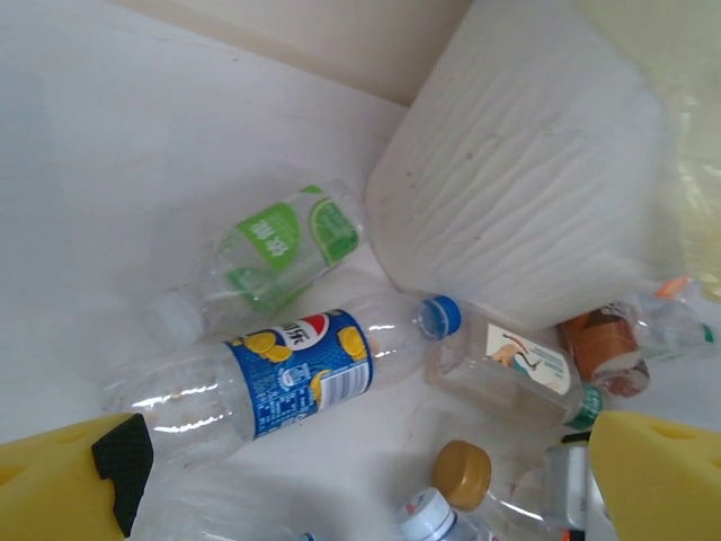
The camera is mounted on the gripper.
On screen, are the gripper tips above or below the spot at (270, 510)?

Above

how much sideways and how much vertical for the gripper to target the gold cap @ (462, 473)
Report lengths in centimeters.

Right: 6.2 cm and down: 16.7 cm

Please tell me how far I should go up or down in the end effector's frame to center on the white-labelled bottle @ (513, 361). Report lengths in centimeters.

Down: 11.9 cm

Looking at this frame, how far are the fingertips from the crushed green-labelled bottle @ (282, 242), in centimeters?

19.2 cm

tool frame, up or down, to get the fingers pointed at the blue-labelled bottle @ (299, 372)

Down

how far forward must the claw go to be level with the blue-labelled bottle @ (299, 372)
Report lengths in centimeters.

12.0 cm

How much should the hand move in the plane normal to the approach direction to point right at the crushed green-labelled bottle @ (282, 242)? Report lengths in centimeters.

Left: 5.1 cm and down: 3.1 cm

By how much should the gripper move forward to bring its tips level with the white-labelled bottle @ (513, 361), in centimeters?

18.2 cm

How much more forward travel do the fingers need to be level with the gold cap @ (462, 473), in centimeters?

12.8 cm

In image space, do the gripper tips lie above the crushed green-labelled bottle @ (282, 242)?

No

